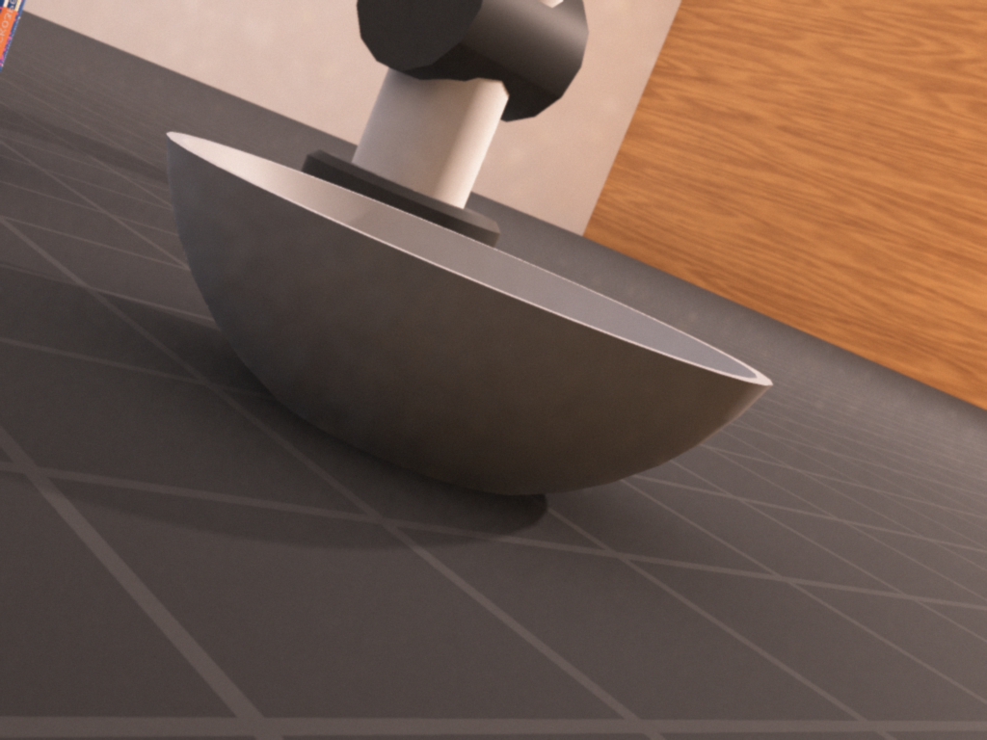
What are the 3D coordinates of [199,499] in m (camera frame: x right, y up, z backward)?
(-0.037, -0.016, -0.166)

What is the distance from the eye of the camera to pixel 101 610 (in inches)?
4.86

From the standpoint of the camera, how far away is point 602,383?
0.20 metres

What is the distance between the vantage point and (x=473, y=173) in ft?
1.96

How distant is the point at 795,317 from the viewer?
3989 millimetres

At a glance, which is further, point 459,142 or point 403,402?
point 459,142

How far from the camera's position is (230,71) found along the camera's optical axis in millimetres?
3596

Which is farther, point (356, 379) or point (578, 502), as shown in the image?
point (578, 502)

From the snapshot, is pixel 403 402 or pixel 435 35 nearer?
pixel 403 402

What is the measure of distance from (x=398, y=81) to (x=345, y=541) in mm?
434

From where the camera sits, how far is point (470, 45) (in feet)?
1.81

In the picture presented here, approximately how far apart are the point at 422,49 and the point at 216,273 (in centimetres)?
36.5

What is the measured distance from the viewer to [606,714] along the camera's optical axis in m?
0.15

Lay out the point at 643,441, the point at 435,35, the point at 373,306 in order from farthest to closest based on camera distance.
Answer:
the point at 435,35
the point at 643,441
the point at 373,306

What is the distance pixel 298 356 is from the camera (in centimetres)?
20.9

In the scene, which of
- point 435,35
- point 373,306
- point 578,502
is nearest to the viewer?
point 373,306

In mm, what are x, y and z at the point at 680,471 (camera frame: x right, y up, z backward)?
(49, -27, -346)

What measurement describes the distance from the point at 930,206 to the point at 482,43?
3.44 metres

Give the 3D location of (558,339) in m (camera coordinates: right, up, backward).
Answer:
(0.010, 0.004, -0.194)

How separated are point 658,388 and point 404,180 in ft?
1.27

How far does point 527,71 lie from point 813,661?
416 millimetres

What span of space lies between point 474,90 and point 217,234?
1.253 feet

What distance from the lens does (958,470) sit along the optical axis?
0.78m
